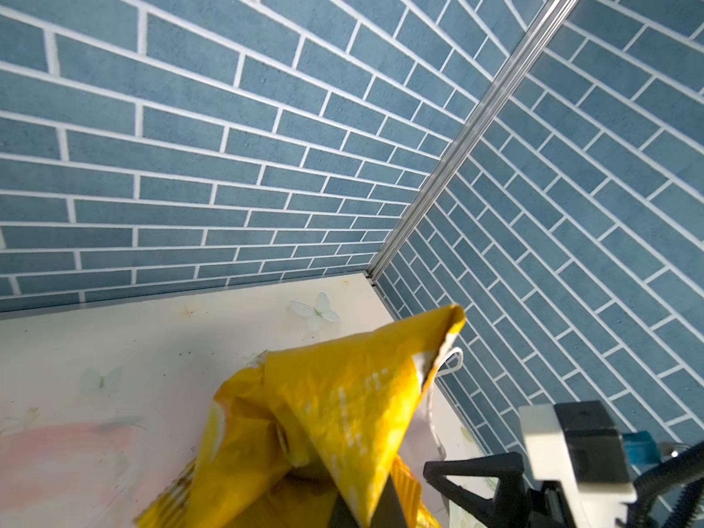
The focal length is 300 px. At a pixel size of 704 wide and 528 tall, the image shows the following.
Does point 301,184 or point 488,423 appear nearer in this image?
point 301,184

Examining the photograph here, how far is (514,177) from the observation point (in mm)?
610

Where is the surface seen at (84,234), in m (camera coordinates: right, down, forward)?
(-0.338, -0.034, 0.394)

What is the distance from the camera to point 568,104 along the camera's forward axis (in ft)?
1.764

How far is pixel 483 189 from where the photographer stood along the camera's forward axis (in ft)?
2.162

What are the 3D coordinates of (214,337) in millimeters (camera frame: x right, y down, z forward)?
(-234, 120, 510)

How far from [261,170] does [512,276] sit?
0.529m

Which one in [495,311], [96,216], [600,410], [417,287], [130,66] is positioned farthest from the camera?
[417,287]

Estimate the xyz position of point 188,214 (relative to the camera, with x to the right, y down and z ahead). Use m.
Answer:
(-0.240, -0.065, 0.454)

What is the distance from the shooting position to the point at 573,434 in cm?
14.6

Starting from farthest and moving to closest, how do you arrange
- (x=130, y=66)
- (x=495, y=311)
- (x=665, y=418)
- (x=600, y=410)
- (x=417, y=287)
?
(x=417, y=287) > (x=495, y=311) > (x=665, y=418) > (x=130, y=66) > (x=600, y=410)

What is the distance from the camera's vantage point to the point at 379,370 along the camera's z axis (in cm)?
7.8

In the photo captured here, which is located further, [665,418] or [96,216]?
[665,418]

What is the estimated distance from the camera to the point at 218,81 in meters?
0.362

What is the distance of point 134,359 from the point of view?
434mm

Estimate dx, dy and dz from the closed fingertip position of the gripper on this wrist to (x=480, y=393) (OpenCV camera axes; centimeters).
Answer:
(31.0, 23.8, 59.6)

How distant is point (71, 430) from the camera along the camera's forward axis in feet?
1.156

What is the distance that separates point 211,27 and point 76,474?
47.5cm

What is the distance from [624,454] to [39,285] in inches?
24.36

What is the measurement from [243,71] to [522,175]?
52.6 cm

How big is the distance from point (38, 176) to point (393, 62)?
454 mm

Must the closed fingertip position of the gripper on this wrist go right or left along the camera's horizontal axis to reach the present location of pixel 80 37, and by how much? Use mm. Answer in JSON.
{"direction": "left", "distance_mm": 238}

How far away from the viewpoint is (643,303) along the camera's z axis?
467 millimetres

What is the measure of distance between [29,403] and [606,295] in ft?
2.792

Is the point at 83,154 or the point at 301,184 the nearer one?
the point at 83,154

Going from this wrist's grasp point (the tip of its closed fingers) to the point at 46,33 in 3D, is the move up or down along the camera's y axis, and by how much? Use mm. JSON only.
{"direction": "up", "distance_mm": 238}

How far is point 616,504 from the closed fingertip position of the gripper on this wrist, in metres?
0.153
